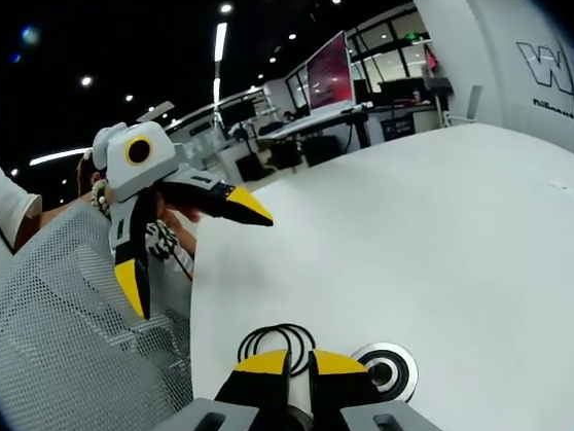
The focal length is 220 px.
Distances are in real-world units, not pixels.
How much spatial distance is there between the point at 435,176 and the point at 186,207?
33.9cm

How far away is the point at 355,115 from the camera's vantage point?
556 millimetres

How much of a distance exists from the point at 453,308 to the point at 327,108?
2.172ft

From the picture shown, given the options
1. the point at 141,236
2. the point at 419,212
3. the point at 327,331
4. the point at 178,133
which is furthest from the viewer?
the point at 178,133

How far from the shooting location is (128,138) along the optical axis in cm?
15.8

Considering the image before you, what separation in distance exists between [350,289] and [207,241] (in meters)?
0.257

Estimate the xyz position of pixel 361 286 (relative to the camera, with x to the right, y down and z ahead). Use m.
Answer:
(0.059, 0.055, 0.158)

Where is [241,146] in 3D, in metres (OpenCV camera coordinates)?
(-0.703, -1.064, 3.183)

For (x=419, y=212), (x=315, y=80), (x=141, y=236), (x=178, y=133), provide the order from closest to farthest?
(x=141, y=236), (x=419, y=212), (x=315, y=80), (x=178, y=133)

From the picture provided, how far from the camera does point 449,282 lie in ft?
0.410

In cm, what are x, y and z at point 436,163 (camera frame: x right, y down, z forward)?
(26.1, -10.1, 31.3)

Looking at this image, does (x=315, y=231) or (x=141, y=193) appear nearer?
(x=141, y=193)

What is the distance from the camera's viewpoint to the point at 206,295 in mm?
216

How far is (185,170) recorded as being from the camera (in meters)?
0.209

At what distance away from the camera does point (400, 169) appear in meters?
0.334

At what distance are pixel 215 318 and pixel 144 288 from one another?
0.239 feet

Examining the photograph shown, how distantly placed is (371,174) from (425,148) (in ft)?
0.597

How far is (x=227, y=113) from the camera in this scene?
275.1cm

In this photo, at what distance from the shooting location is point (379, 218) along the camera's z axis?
23.0 cm

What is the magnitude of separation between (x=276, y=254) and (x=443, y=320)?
0.179m

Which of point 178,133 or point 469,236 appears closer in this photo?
point 469,236

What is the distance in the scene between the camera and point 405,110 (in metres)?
1.510

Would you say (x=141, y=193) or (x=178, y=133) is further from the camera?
(x=178, y=133)
